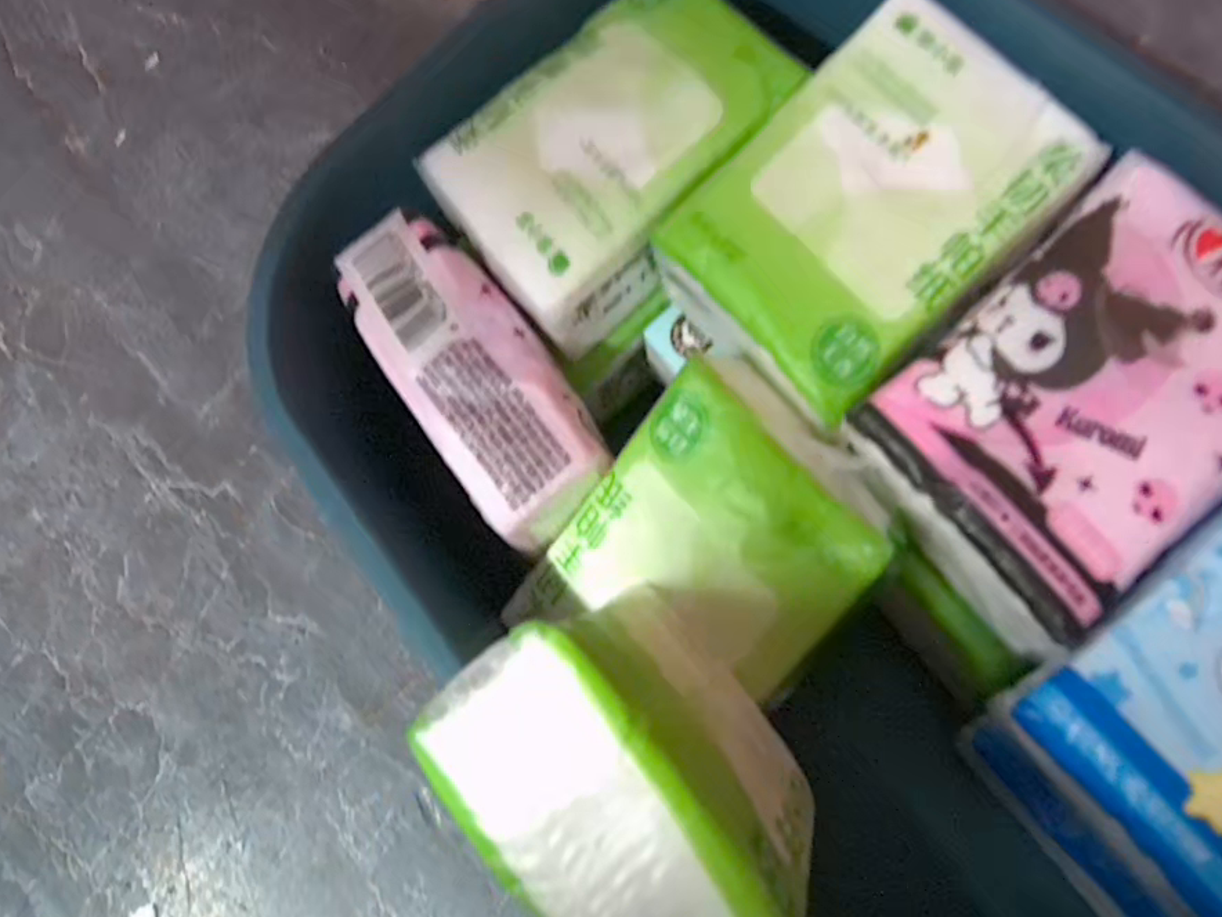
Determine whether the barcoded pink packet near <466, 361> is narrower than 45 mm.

Yes

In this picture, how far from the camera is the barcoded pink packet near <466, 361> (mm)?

191 mm

